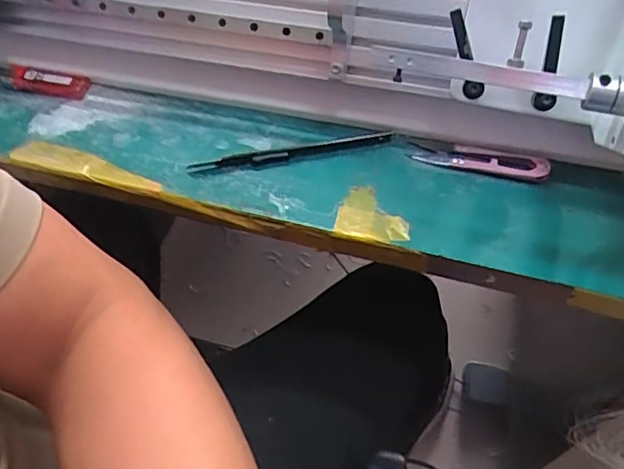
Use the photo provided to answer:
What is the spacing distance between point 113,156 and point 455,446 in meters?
0.832

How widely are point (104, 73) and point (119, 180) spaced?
0.103 metres

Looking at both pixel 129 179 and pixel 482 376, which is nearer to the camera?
pixel 129 179

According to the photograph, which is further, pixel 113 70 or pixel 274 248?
pixel 274 248

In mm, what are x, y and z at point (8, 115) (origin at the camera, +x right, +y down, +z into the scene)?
(-258, -101, 471)

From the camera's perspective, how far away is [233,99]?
1.499 feet

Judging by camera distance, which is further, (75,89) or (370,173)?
(75,89)

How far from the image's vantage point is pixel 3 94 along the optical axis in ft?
1.578

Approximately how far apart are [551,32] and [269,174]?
213 millimetres

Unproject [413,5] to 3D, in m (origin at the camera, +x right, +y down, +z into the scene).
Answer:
(0.073, -0.164, 0.398)

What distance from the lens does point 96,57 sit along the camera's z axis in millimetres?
457

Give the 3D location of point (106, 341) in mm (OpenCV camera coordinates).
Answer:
(-99, 52, 266)

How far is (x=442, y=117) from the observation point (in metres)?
0.417

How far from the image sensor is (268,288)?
1282 millimetres

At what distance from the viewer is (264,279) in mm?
1281

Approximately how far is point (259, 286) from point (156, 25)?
90.9 cm

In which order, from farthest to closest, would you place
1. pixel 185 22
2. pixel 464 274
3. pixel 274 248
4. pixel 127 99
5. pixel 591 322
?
1. pixel 274 248
2. pixel 591 322
3. pixel 127 99
4. pixel 185 22
5. pixel 464 274

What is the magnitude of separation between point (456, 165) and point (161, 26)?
9.89 inches

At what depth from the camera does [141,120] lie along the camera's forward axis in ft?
1.514

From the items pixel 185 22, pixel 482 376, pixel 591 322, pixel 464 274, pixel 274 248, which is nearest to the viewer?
pixel 464 274

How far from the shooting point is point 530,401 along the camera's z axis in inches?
37.97

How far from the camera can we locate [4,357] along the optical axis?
0.843 feet

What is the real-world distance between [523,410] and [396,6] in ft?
2.640
